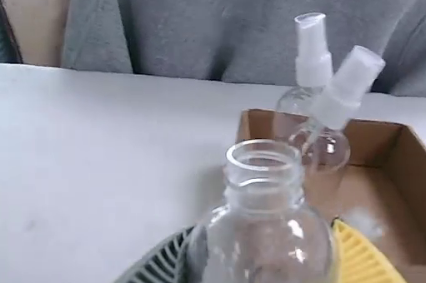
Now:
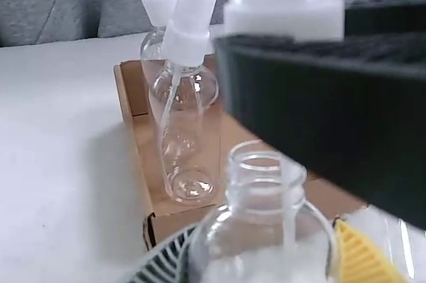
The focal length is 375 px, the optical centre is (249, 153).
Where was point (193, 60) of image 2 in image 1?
[336, 124]
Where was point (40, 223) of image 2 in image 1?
[148, 238]
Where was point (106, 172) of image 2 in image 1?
[211, 205]
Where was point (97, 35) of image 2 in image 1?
[221, 79]
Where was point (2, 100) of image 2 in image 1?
[133, 119]
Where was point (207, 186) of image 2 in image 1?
hidden
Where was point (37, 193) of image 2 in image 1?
[149, 209]
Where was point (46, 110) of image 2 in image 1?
[168, 136]
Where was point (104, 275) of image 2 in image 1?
out of view
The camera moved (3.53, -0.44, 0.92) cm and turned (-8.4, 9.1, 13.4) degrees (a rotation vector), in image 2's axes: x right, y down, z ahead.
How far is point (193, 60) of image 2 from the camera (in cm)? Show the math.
In image 1: (336, 124)
Lens distortion: small
With the camera's turn undone = (336, 124) rotated by (8.4, -9.1, -13.4) degrees = (261, 57)
Parallax in x = 261 - 193 = 68 px
Pixels from centre = 261 - 249 = 12 px
Depth = (focal length * move right - pixels from centre * move ahead) / parallax = (375 * 3.53 - 12 * 0.92) / 68 = (1323.75 - 11.04) / 68 = 1312.71 / 68 = 19.3 cm
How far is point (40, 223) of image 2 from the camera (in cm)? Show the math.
In image 1: (148, 238)
Lens distortion: small
With the camera's turn undone = (148, 238) rotated by (8.4, -9.1, -13.4) degrees = (102, 213)
Parallax in x = 102 - 40 = 62 px
Pixels from centre = 102 - 249 = -147 px
Depth = (focal length * move right - pixels from centre * move ahead) / parallax = (375 * 3.53 - (-147) * 0.92) / 62 = (1323.75 - (-135.24)) / 62 = 1458.99 / 62 = 23.5 cm
